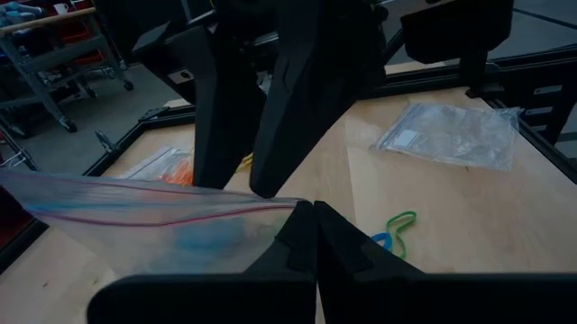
[INFO] depth to the surface at (156, 89): 142.6 in.
[INFO] farther one between the surface at (50, 58) and the surface at (162, 177): The surface at (50, 58).
[INFO] measured depth of the surface at (552, 41): 96.3 in.
[INFO] the surface at (50, 58) → the surface at (464, 97) length: 151.1 in.
